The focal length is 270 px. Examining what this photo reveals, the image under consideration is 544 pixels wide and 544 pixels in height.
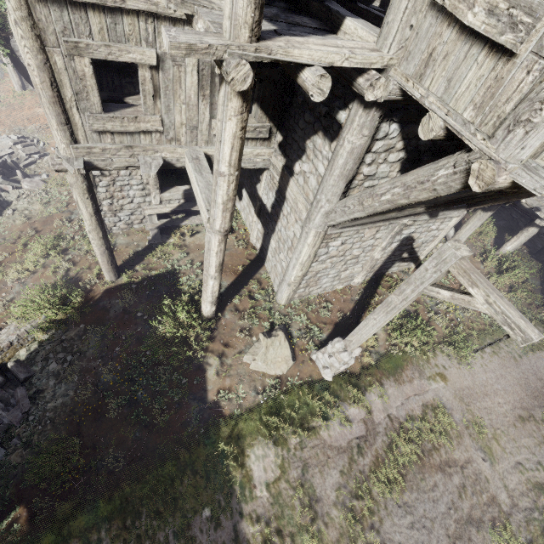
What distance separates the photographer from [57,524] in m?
5.29

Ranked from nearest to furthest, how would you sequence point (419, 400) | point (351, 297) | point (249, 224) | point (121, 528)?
point (121, 528), point (419, 400), point (351, 297), point (249, 224)

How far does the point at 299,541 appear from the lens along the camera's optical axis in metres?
5.23

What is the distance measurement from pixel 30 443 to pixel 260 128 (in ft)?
29.4

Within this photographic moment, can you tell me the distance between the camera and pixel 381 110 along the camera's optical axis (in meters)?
4.17

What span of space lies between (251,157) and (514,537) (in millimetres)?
10186

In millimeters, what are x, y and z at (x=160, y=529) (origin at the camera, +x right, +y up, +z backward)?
(-2122, -4882, -5164)

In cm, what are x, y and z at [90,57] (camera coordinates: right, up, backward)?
(-300, 355, -450)

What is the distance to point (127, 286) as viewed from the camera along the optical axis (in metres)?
8.54

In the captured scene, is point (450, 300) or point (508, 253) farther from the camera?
point (508, 253)

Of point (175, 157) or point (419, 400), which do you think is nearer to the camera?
point (175, 157)

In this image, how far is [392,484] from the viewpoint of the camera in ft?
19.3

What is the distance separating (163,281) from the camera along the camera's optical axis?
8562mm

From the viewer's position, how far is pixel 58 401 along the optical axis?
6.67 meters

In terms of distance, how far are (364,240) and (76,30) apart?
692cm

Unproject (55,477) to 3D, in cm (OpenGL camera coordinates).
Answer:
(-454, -431, -571)

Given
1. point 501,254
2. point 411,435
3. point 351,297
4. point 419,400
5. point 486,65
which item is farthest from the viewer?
point 501,254

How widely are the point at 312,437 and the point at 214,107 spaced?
301 inches

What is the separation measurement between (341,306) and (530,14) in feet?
23.1

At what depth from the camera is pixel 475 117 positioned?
301cm

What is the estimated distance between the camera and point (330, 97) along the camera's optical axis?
4914mm

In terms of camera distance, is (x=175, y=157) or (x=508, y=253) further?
(x=508, y=253)

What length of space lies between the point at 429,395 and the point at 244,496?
16.7ft
